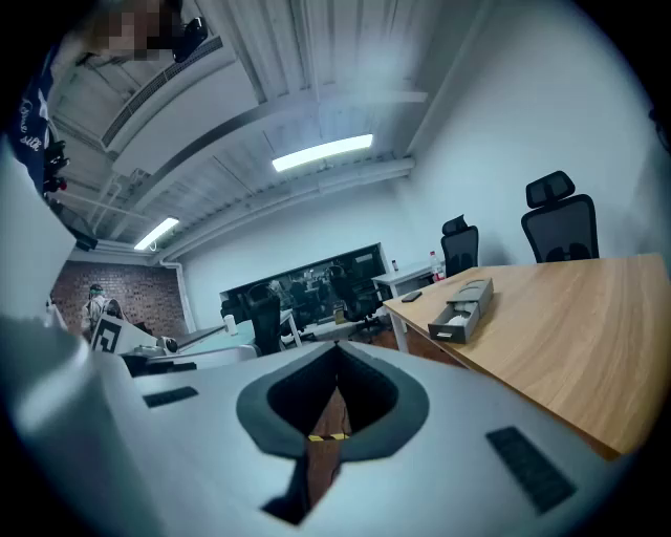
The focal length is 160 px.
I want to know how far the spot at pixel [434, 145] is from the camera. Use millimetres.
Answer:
1642
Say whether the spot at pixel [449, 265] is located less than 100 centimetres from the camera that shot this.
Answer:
No.
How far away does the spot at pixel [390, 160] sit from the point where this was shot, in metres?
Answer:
2.27
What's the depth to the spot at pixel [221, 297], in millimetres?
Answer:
2977
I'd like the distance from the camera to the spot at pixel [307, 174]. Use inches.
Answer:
107
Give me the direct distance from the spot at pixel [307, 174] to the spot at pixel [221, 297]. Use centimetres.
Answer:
308
